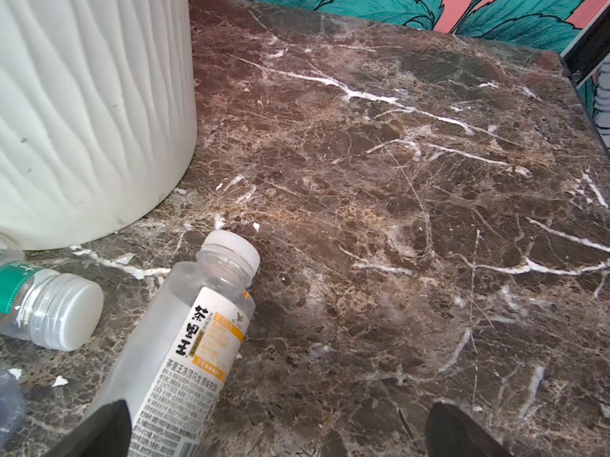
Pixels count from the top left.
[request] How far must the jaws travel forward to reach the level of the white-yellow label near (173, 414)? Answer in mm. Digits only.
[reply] 38
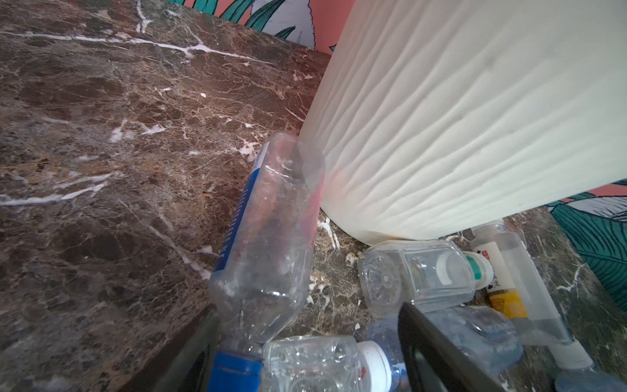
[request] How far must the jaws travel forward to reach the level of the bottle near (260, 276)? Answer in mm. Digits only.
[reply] 39
